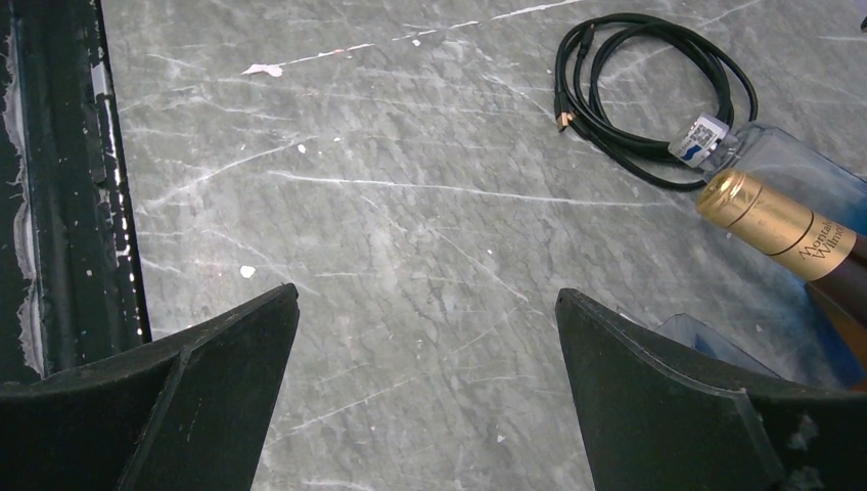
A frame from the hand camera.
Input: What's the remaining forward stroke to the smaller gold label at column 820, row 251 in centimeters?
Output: About 4.9 centimetres.
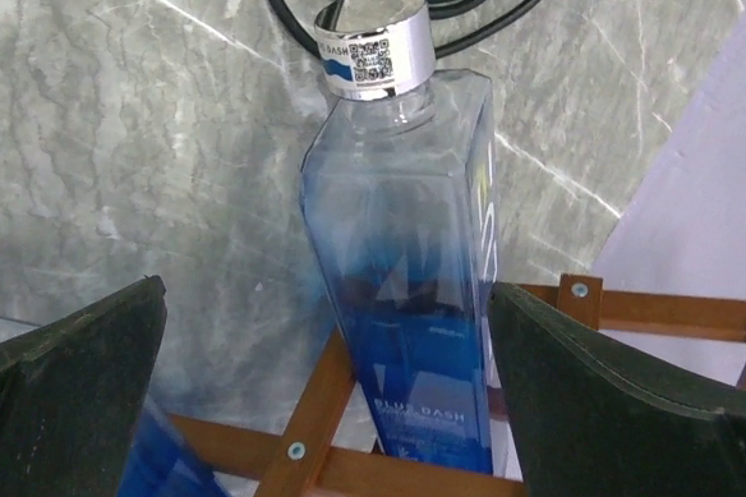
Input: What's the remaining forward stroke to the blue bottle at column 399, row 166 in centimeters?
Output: About 3.7 centimetres.
